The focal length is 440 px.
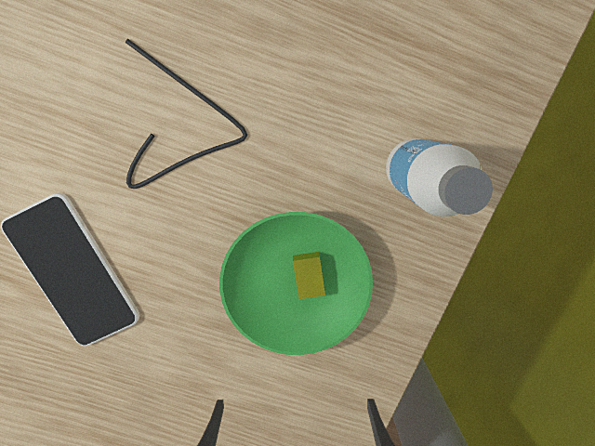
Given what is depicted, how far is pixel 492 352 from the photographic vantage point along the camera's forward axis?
93.1cm

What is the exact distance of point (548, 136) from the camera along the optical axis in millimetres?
1010

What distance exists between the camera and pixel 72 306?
42.3 centimetres

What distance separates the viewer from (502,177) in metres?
0.404

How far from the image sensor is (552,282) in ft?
2.721

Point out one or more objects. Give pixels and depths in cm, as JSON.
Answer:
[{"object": "bottle", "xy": [439, 177], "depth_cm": 29.1}, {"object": "phone", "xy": [71, 268], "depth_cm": 41.4}, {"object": "bowl", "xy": [273, 287], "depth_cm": 42.5}, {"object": "block", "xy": [309, 275], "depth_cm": 40.4}]

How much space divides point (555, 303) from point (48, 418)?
811mm

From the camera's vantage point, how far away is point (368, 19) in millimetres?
371

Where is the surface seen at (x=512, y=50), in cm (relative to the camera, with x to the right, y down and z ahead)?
(18.5, -14.8, 37.8)

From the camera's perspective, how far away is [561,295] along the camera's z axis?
2.617 feet

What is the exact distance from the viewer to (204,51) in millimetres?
376

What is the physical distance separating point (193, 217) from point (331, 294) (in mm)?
150

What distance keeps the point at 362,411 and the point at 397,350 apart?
7.8 cm

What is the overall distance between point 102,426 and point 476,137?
47.5 centimetres

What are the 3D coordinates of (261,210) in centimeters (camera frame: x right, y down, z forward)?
(-3.3, -1.2, 41.0)

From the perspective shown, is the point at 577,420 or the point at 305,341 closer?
the point at 305,341

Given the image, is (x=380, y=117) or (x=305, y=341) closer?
(x=380, y=117)

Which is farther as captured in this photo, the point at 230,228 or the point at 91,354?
the point at 91,354
